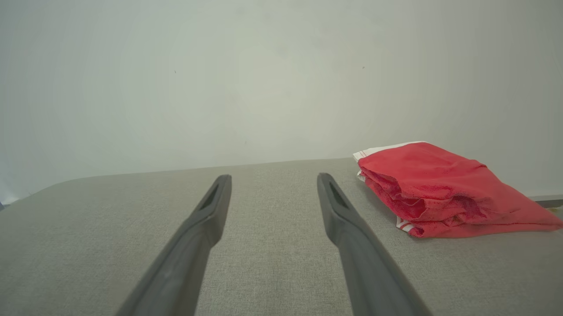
Out of point (x=71, y=205) and point (x=412, y=210), which is closer in? point (x=412, y=210)
From where this photo was taken, how far away is point (x=214, y=191) in millimeters? Leave out the unit. 94
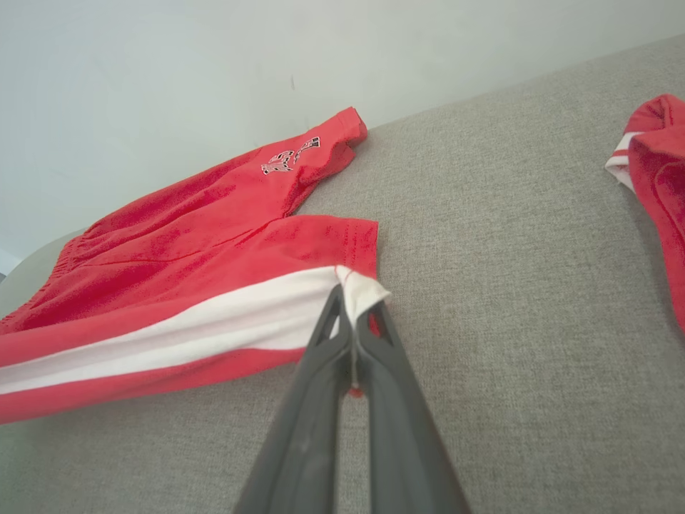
From where this photo was taken, how far away is point (x=530, y=434) in millimeters? Leave out the unit. 120
